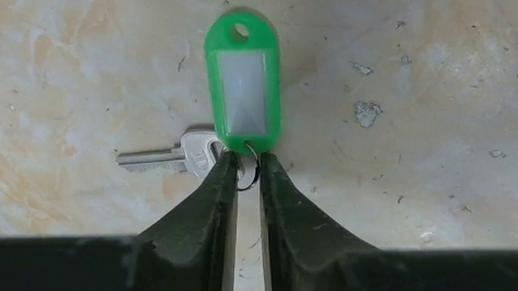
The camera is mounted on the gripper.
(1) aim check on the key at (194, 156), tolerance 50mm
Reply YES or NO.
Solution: YES
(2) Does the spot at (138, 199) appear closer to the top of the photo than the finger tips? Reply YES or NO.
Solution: NO.
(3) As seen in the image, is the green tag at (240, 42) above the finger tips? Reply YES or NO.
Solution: YES.
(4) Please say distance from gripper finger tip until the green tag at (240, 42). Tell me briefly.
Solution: The straight-line distance between the gripper tips and the green tag at (240, 42) is 4.5cm.
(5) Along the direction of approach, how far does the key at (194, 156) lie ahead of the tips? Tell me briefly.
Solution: Along the gripper's pointing direction, the key at (194, 156) lies ahead of the fingertips by 0.7cm.
